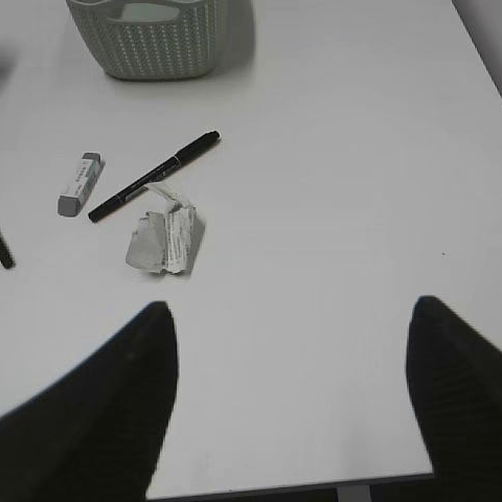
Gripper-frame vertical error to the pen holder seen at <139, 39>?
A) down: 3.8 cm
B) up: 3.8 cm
B
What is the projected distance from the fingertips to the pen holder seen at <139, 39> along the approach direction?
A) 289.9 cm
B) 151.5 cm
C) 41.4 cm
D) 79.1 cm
C
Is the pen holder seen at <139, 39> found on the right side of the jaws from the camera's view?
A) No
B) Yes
A
